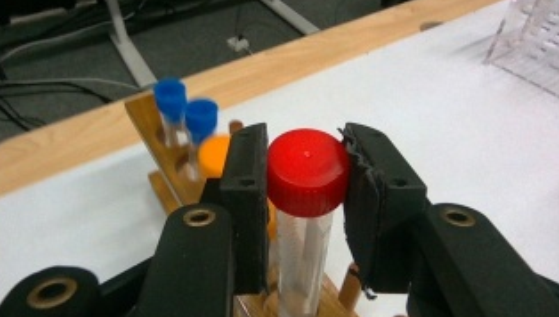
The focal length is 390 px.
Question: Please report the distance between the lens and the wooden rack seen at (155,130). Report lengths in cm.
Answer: Roughly 22.7 centimetres from the viewpoint.

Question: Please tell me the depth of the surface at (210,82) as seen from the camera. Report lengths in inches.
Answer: The depth is 17.3 inches.

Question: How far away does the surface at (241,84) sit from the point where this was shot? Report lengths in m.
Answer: The depth is 0.438 metres.

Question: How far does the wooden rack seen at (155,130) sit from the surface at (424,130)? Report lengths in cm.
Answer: Close to 24.5 centimetres.

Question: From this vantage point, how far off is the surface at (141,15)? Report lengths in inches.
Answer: Maybe 71.4 inches.

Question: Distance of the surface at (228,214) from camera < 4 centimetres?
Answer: no

